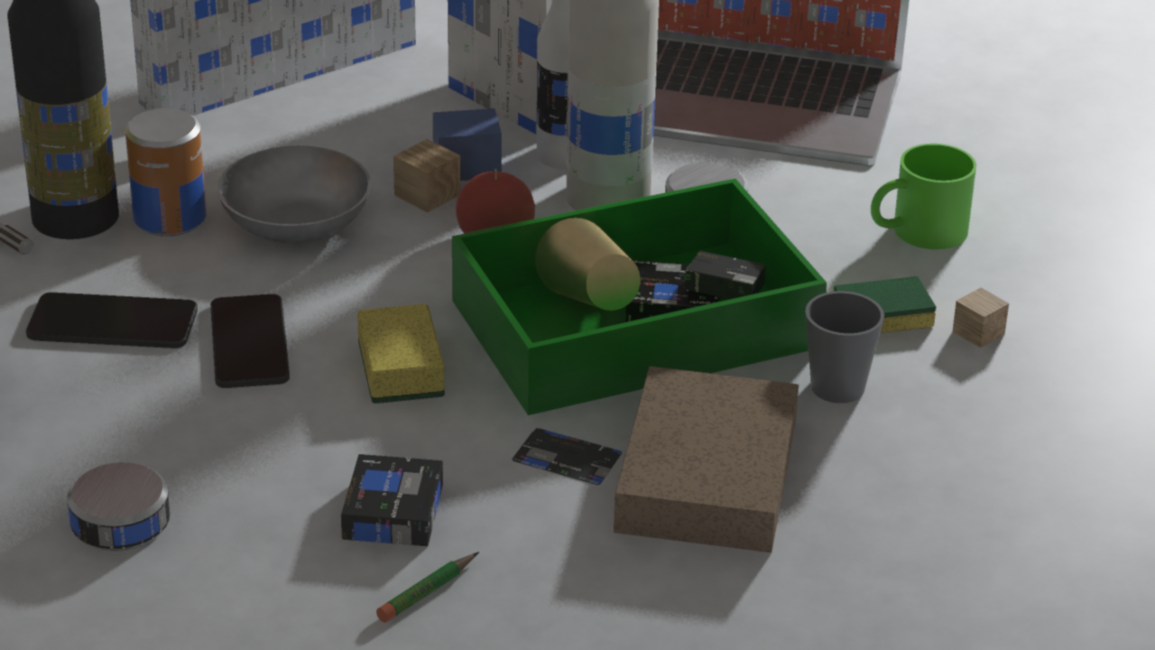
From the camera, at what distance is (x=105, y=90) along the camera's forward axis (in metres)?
2.54

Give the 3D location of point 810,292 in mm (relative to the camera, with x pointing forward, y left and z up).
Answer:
(2416, -218, 30)

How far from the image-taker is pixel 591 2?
251.4 centimetres

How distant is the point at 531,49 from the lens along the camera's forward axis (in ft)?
8.94

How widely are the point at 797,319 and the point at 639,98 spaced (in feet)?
0.98

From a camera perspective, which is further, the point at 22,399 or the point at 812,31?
the point at 812,31

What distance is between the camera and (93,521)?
217.5cm

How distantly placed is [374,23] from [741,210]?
55.8 cm

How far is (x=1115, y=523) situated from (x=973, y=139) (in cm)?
65.6

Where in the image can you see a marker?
[422, 589]

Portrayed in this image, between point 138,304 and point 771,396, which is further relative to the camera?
point 138,304

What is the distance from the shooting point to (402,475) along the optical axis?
2.24 m

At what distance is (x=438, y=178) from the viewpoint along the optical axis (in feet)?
8.65

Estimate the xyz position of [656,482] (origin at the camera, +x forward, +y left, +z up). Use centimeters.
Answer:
(221.4, -6.8, -13.5)

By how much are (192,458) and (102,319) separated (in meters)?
0.23

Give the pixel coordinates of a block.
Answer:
[980, 317]

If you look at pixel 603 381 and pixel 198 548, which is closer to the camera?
pixel 198 548

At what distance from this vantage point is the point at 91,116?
2.53 metres

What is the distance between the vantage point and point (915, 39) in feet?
9.75
